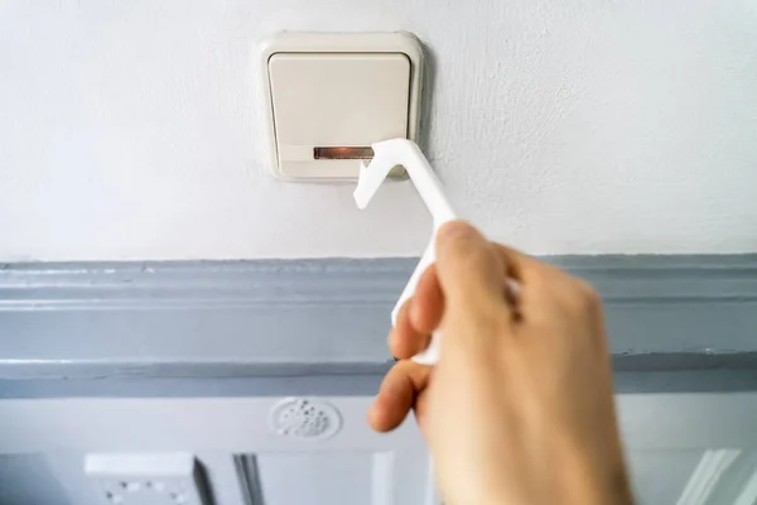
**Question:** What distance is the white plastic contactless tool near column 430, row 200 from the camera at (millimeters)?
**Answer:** 507 mm

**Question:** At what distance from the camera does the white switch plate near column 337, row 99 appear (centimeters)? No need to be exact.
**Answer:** 52 cm

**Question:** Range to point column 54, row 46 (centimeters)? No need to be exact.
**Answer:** 51 cm

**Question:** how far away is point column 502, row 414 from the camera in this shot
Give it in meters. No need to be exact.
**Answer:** 0.45 m

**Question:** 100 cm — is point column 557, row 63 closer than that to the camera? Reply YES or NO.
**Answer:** YES

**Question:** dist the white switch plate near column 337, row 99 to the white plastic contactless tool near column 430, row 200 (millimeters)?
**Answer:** 69 mm

